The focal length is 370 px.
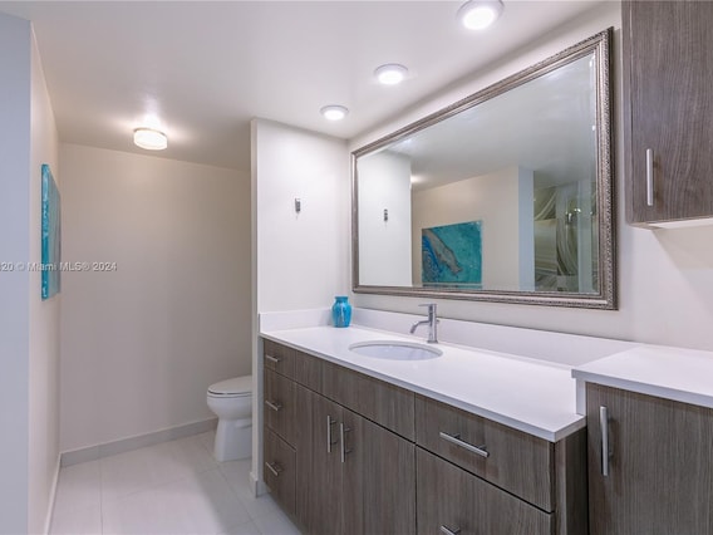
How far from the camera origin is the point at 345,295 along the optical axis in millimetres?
2526

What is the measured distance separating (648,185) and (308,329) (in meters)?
1.77

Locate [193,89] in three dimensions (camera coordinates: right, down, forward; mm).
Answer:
(-813, -888, 1867)

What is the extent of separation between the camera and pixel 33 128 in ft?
4.68

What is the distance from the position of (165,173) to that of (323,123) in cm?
145

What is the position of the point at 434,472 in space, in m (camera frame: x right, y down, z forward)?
(0.23, 0.60, 1.09)

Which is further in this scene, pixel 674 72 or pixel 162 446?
pixel 162 446

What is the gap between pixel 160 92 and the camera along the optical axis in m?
1.89

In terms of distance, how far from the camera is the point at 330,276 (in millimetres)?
2471

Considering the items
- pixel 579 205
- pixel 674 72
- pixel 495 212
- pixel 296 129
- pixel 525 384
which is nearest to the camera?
pixel 674 72

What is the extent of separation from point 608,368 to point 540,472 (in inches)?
12.0

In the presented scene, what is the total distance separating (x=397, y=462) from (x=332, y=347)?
620mm

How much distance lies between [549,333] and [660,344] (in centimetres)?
33

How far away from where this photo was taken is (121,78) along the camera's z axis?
1.76 m

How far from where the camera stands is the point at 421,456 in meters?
1.13

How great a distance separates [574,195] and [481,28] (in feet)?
2.33

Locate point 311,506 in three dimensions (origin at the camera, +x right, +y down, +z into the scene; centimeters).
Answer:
(-20, 106, 166)

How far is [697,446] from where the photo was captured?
0.74 meters

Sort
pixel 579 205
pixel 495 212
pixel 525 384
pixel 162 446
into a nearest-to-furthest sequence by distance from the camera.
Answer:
pixel 525 384, pixel 579 205, pixel 495 212, pixel 162 446

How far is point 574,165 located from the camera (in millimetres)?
1376

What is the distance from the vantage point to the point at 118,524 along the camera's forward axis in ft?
6.28

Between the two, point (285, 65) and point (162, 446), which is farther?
point (162, 446)

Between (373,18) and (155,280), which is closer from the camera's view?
(373,18)
